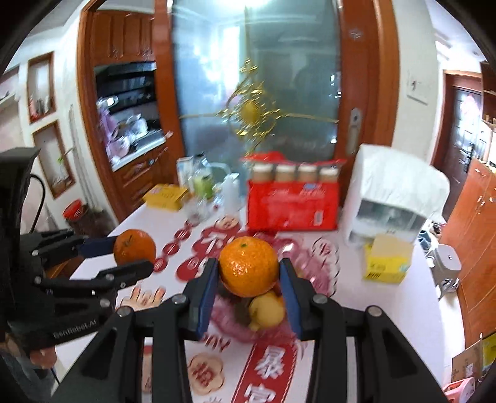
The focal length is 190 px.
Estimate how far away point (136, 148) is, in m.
1.380
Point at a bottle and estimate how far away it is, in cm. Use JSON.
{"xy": [202, 177], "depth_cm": 66.2}
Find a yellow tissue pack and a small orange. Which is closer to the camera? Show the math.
Yellow tissue pack: at (388, 258), depth ≈ 39.1 cm
Small orange: at (248, 262), depth ≈ 10.8 cm
Depths: 10.8 < 39.1
Closer: small orange
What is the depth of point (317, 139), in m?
0.567
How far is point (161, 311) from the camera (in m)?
0.067
